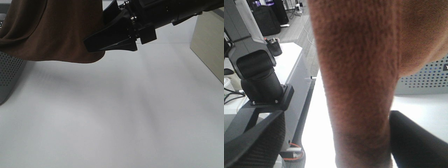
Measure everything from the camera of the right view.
Prompt: I want to know how far pixel (436, 122) is from the camera. Answer in a sentence.
Response: The camera sees pixel (436, 122) at a depth of 43.6 cm.

Prompt: Need depth of pixel (403, 132) from the camera. Answer in a sentence.
Response: Seen from the camera, pixel (403, 132) lies at a depth of 9.6 cm.

Prompt: I want to know how far pixel (417, 98) is from the camera. Answer in a sentence.
Response: The distance from the camera to pixel (417, 98) is 49.6 cm.

Prompt: How far away from the viewer does pixel (401, 145) sit? Answer in a sentence.
Response: The camera depth at pixel (401, 145) is 10.0 cm.

Prompt: Please determine how far apart pixel (436, 122) and pixel (417, 98) are. Answer in a sentence.
Response: Pixel (417, 98) lies at a distance from pixel (436, 122) of about 7.6 cm.

Prompt: Please estimate how far pixel (270, 141) lies from pixel (262, 131). Answer in a sentence.
Response: The actual distance between pixel (270, 141) and pixel (262, 131) is close to 0.7 cm.

Prompt: In three-dimensional space, how far apart are pixel (403, 132) and pixel (392, 133)? Answer in a sentence.
Response: A straight line from pixel (403, 132) to pixel (392, 133) would be 1.3 cm long.

Prompt: Camera-to-pixel (392, 133) range? Answer in a sentence.
Response: Along the camera's viewing axis, pixel (392, 133) is 10.9 cm out.

